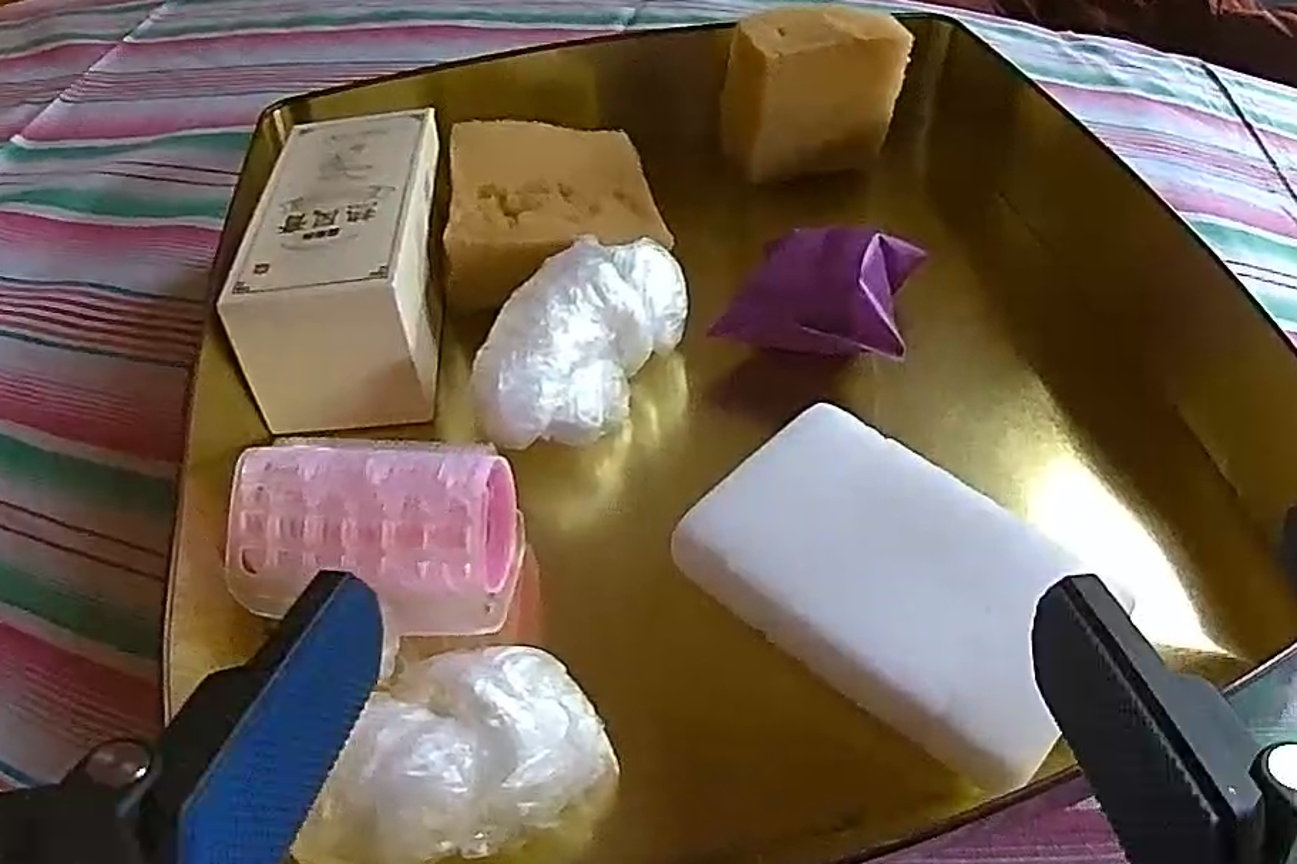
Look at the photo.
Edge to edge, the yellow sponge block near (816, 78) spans 2.5 inches.
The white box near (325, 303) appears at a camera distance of 8.2 inches.
